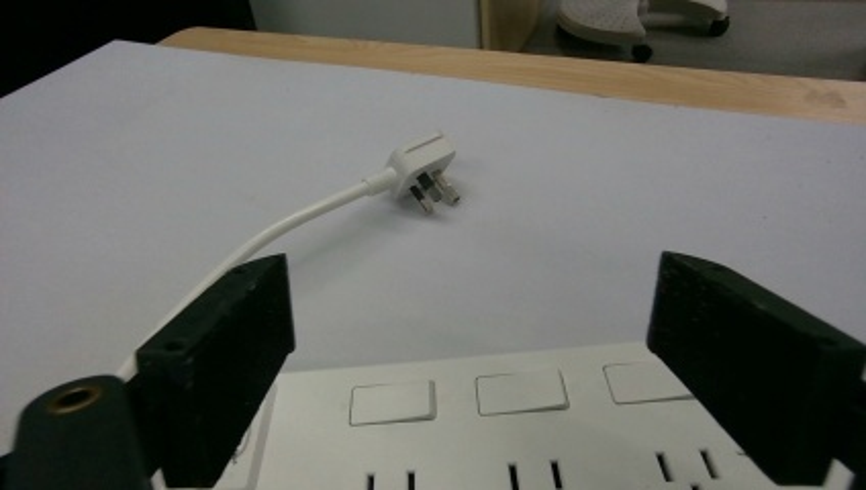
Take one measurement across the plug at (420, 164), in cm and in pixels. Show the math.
Actual size ~ 3.3 cm
Edge pixels: (413, 141), (433, 201)
Apparent size = sqrt((433 - 413)**2 + (201 - 141)**2) = 63 px
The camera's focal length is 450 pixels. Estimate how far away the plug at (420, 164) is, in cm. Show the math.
Depth = focal length * actual size / apparent size = 450 * 3.3 / 63 = 23.6 cm
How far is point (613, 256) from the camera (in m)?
0.21
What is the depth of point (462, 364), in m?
0.16
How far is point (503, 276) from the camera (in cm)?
21.4
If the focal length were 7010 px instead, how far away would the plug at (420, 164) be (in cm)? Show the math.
Depth = focal length * actual size / apparent size = 7010 * 3.3 / 63 = 367.2 cm
